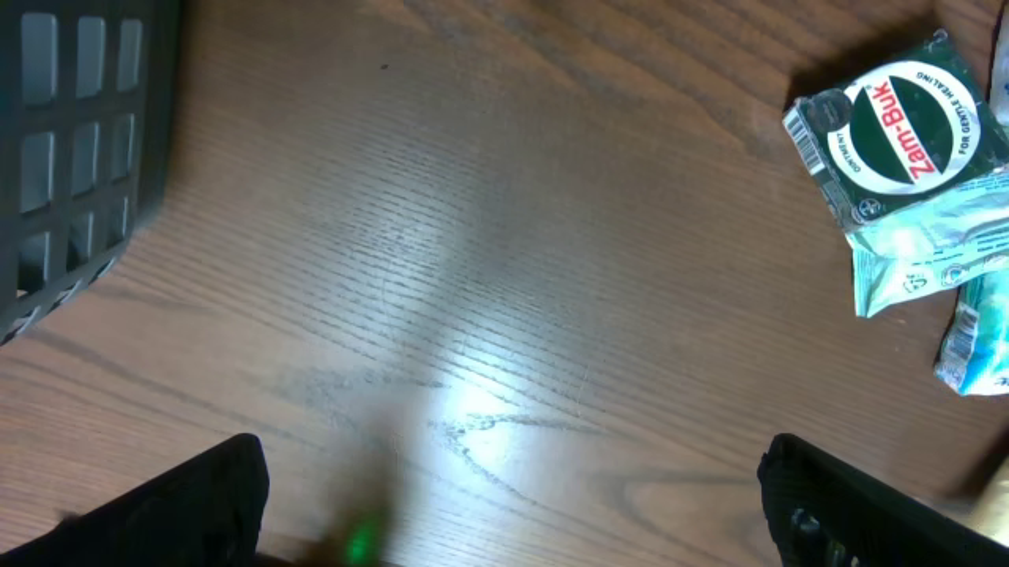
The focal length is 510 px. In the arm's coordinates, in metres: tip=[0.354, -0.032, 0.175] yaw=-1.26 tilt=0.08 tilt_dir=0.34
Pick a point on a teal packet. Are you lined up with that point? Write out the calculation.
Teal packet: pixel (971, 367)
Spot straight below the gripper: (507, 221)
Offset right in the image ≈ 0.243 m
Offset up in the image ≈ -0.068 m
Image right, in the arm's axes = (cos(yaw), sin(yaw)) = (cos(-1.26), sin(-1.26)) = (0.306, -0.952)
Image up, in the arm's axes = (-sin(yaw), cos(yaw)) = (0.952, 0.306)
Move = offset right × image right + offset up × image up = 0.243 × (0.306, -0.952) + (-0.068) × (0.952, 0.306) = (0.010, -0.252) m
Goal = tip + move = (0.354, -0.032) + (0.010, -0.252) = (0.364, -0.284) m
Length of the move = √(0.010² + (-0.252)²) = 0.252 m
Lined up (within 0.02 m)? 0.252 ≥ 0.02, so no
